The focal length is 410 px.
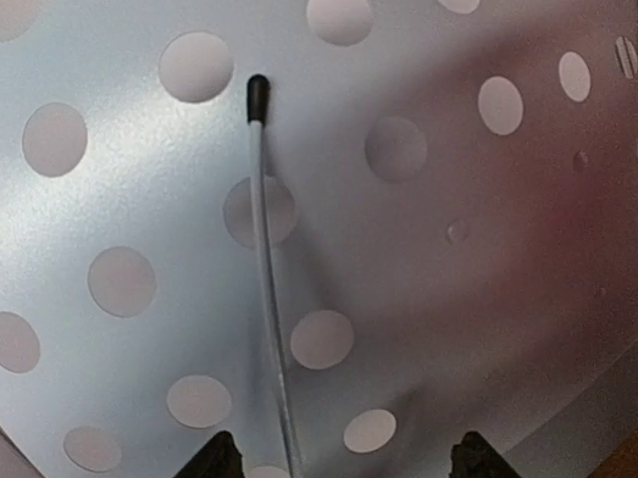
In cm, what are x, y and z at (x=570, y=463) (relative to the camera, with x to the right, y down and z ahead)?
(10.8, 9.8, 13.6)

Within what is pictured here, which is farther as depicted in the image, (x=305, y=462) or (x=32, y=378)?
(x=305, y=462)

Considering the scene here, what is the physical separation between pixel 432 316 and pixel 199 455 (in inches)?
3.39

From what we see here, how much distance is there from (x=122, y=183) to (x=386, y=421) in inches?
4.54

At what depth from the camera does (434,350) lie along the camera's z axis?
0.444 feet

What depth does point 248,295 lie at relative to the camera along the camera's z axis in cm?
11.3

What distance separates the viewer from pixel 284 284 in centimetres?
11.6

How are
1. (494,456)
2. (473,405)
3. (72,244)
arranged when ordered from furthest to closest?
(473,405) > (72,244) > (494,456)

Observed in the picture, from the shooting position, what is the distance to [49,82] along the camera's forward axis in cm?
8.7

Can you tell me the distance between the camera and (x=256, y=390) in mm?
120

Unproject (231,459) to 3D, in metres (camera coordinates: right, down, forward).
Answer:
(-0.021, 0.052, 0.087)

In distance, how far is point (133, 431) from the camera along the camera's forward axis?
0.363 feet

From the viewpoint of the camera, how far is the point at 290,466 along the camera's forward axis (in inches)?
5.07

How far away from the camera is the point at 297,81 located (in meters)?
0.11

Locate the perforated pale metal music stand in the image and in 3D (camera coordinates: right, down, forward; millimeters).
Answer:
(430, 242), at (35, 1, 126)

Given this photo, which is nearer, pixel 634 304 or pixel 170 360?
pixel 170 360

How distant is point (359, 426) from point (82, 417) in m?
0.09

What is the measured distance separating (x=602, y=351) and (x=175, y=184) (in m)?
0.20

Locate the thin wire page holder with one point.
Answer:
(267, 303)
